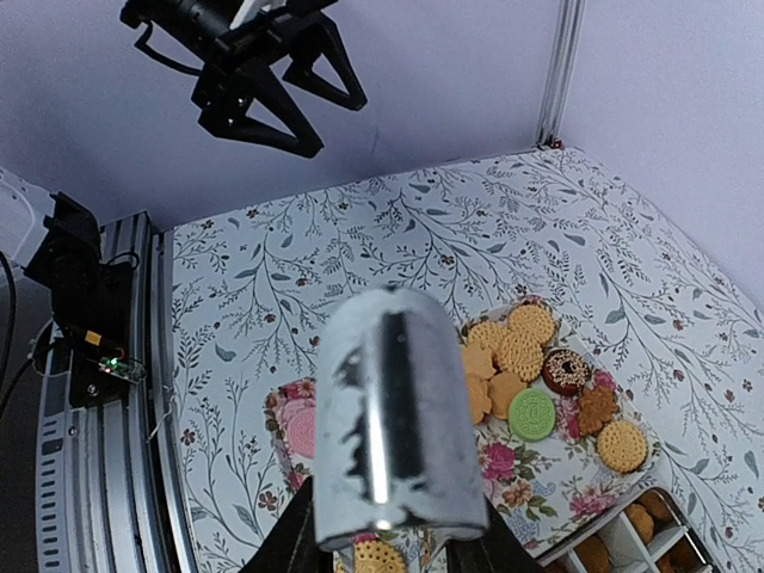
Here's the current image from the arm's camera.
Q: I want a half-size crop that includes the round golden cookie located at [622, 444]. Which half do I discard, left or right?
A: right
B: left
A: B: left
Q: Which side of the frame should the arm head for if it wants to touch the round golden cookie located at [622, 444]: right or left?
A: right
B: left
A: A: right
